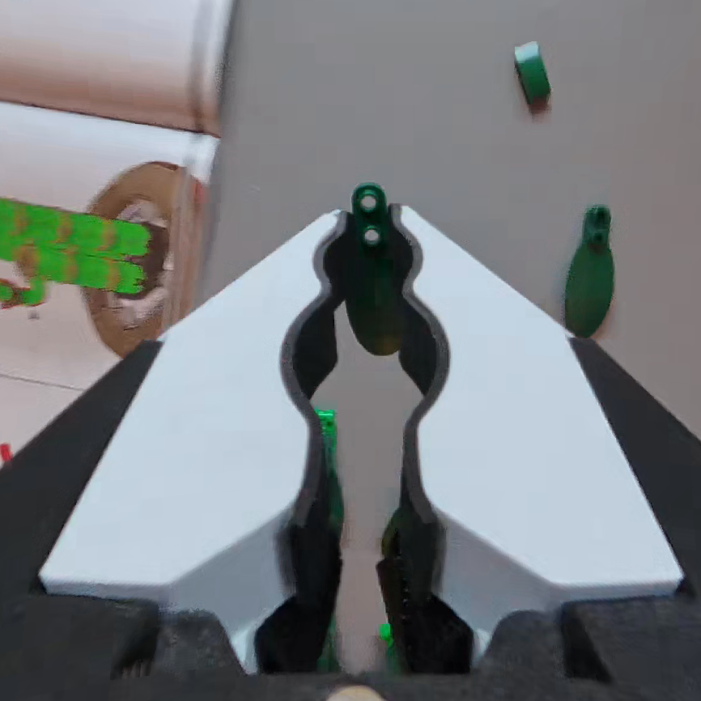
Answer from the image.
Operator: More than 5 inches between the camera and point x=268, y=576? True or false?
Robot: False
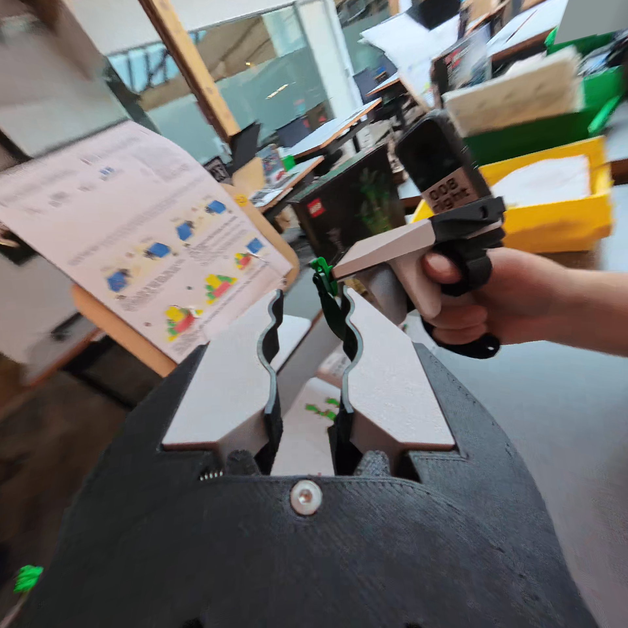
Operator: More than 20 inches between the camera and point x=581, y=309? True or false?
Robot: False
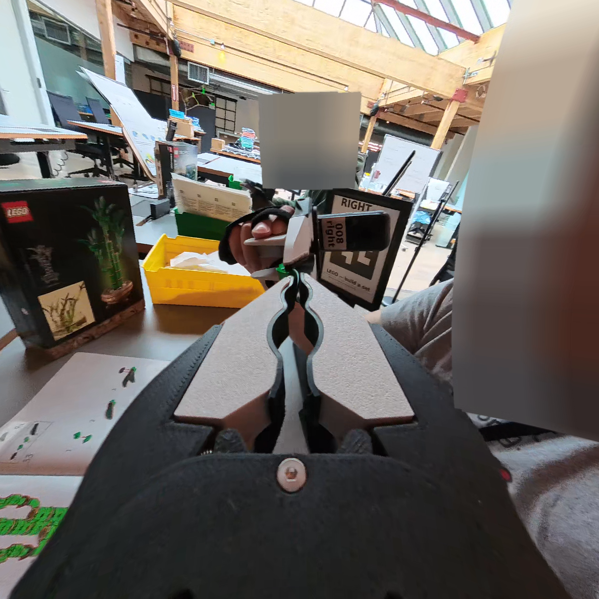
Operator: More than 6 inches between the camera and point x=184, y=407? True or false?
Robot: False
